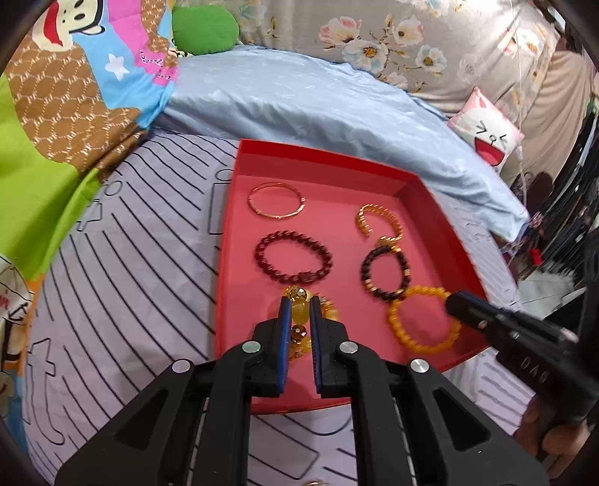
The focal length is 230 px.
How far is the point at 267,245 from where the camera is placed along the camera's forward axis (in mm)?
207

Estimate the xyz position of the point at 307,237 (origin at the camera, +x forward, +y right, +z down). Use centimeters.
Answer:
(21.7, 0.8, -0.5)

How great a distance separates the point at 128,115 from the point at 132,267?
0.247 meters

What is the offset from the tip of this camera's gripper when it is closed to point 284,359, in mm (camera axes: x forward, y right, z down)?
(-57, -5, 6)

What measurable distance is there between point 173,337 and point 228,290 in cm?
5.7

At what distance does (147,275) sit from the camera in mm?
157

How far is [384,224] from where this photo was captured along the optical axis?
270 mm

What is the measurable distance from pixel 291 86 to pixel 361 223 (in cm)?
40.6

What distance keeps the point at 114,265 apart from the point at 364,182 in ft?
0.975

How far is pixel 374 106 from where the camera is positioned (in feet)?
1.792

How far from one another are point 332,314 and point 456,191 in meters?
0.513

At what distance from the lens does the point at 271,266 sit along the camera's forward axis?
18.8 centimetres

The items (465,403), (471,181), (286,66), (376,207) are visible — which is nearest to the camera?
(465,403)

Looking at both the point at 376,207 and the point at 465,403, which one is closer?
the point at 465,403

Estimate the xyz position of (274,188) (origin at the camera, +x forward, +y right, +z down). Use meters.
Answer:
(0.257, -0.029, -0.063)

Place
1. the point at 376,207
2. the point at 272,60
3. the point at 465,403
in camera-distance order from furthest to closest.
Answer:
the point at 272,60 > the point at 376,207 > the point at 465,403

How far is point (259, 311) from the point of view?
16.6 cm

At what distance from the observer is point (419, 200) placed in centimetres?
28.0

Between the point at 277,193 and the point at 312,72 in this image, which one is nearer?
the point at 277,193

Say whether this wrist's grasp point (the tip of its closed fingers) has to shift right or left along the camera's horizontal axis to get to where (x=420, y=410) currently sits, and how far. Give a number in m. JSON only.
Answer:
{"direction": "right", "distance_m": 0.034}

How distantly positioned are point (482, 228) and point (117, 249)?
0.586 meters

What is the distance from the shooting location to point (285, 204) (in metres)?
0.245

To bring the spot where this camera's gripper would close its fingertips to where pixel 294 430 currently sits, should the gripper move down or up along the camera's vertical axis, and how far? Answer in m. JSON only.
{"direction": "down", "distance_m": 0.093}

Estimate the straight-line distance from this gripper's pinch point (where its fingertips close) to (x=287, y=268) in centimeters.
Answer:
6.8

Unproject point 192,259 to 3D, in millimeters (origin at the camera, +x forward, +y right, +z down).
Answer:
(179, -90, 14)

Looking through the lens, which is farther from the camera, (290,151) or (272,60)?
(272,60)

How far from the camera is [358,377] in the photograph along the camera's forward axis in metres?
0.060
